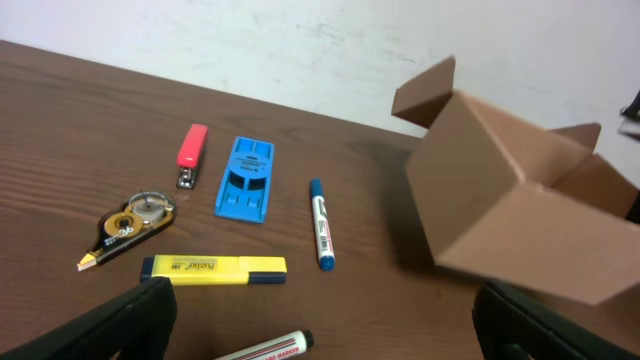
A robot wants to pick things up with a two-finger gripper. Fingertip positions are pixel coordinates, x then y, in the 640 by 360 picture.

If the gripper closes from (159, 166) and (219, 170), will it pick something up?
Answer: Yes

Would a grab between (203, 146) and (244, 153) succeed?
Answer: No

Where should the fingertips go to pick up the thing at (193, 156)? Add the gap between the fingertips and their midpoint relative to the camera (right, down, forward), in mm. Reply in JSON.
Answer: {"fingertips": [[174, 155], [211, 161]], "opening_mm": 42, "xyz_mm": [-153, -26, 384]}

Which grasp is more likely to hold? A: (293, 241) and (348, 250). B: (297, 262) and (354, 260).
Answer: A

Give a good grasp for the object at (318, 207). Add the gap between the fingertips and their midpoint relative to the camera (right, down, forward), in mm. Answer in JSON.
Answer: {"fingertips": [[302, 219], [332, 223]], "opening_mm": 35, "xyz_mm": [-5, 47, 369]}

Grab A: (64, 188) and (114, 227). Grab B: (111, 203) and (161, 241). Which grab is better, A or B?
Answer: B

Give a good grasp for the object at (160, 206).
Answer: [[108, 203], [156, 245]]

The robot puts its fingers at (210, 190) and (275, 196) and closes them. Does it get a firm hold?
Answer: Yes

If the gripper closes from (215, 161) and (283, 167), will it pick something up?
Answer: Yes

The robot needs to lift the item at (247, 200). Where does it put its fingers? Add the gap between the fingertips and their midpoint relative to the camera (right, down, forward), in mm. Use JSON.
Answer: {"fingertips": [[217, 173], [276, 185]], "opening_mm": 71, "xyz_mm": [-90, -1, 389]}

